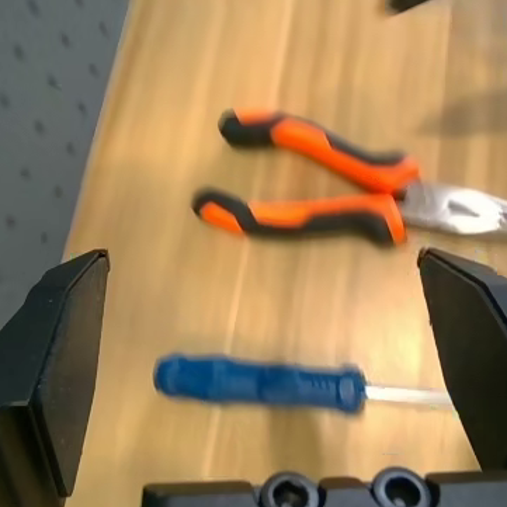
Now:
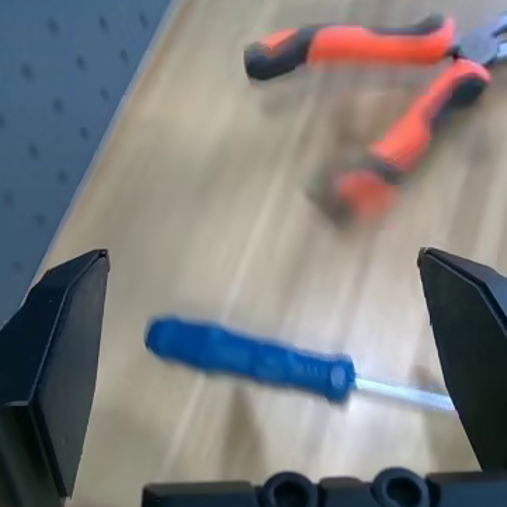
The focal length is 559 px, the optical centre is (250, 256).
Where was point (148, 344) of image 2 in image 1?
[157, 385]
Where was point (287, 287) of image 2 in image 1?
[281, 308]
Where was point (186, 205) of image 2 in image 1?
[170, 245]
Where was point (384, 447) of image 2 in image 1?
[404, 450]
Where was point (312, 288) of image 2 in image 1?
[306, 305]
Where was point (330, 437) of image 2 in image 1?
[351, 450]
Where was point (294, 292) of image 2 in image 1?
[289, 312]
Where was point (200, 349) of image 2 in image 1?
[207, 387]
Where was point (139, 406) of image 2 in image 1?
[162, 452]
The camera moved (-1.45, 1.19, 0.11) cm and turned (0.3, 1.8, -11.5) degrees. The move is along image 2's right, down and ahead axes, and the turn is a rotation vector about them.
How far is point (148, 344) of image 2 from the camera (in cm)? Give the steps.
Match in image 1: (157, 385)
Lens distortion: small
With the camera's turn undone = (157, 385) rotated by (-0.3, -1.8, 11.5) degrees = (114, 366)
Parallax in x = 114 - 148 = -34 px
Pixels from centre = 114 - 250 = -136 px
Depth = (focal length * move right - pixels from centre * move ahead) / parallax = (559 * (-1.45) - (-136) * 0.11) / (-34) = (-810.55 - (-14.96)) / (-34) = -795.59 / (-34) = 23.4 cm
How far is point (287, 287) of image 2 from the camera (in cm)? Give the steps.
Match in image 1: (281, 308)
Lens distortion: small
With the camera's turn undone = (281, 308) rotated by (-0.3, -1.8, 11.5) degrees = (252, 314)
Parallax in x = 252 - 287 = -35 px
Pixels from centre = 252 - 250 = 2 px
Depth = (focal length * move right - pixels from centre * move ahead) / parallax = (559 * (-1.45) - 2 * 0.11) / (-35) = (-810.55 - 0.22) / (-35) = -810.77 / (-35) = 23.2 cm
